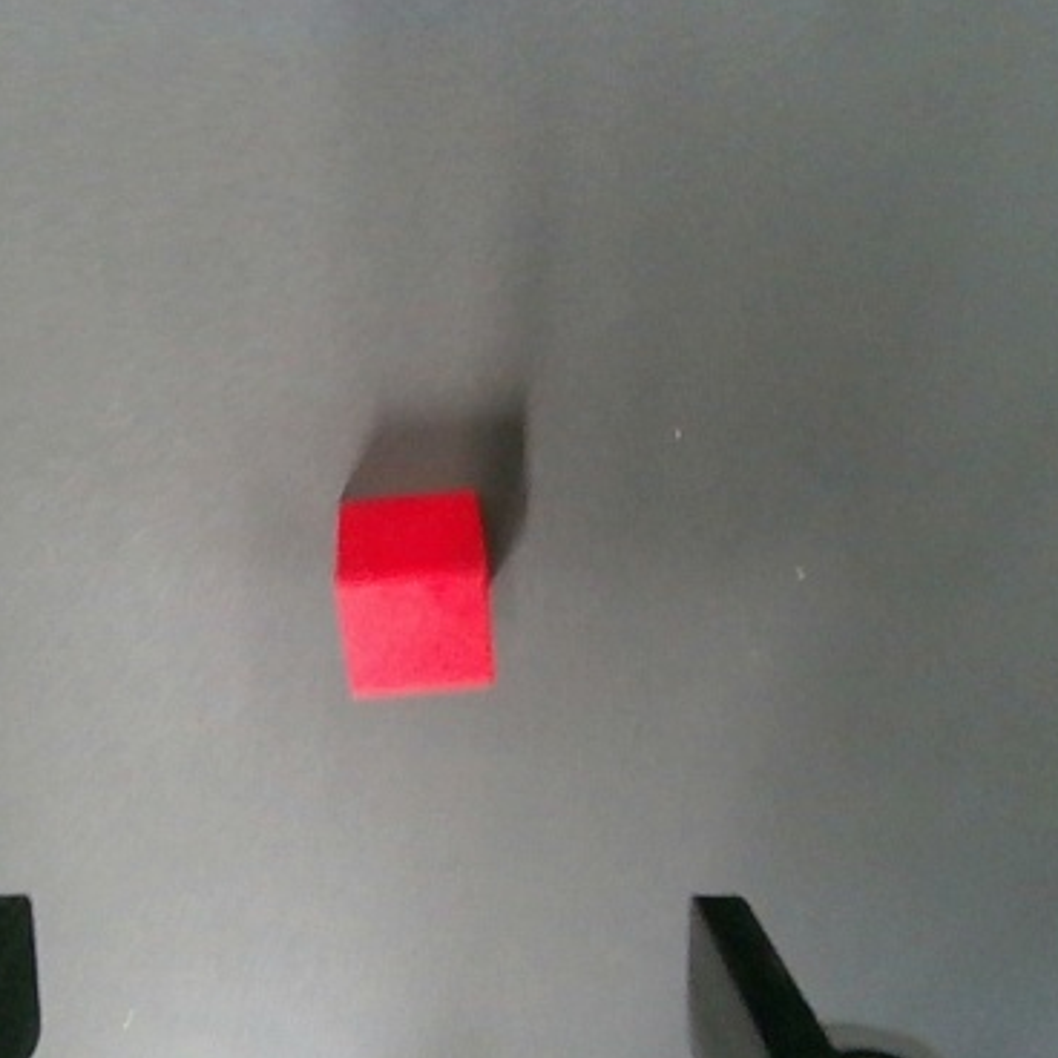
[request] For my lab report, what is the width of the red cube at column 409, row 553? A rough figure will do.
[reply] About 3 cm across.
